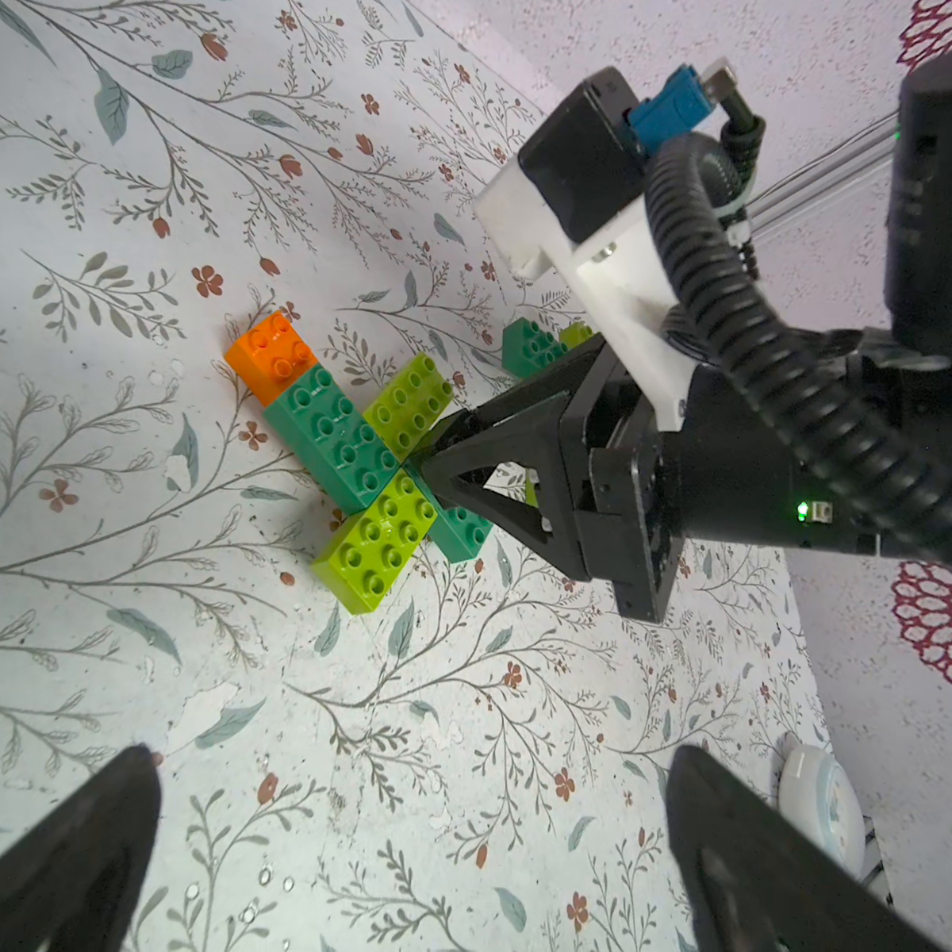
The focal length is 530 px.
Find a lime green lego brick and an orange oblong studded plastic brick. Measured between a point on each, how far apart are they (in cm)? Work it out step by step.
Lime green lego brick: at (370, 550), depth ≈ 24.5 cm
Orange oblong studded plastic brick: at (269, 355), depth ≈ 26.0 cm
Gap in the image plane ≈ 10.1 cm
Depth gap = 26.0 − 24.5 = 1.5 cm
Straight-line distance = √(gap in the image plane² + depth gap²) = √(10.1² + 1.5²) = 10.2 cm
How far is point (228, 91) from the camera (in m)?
0.311
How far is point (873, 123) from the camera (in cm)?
67.5
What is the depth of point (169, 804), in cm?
20.6
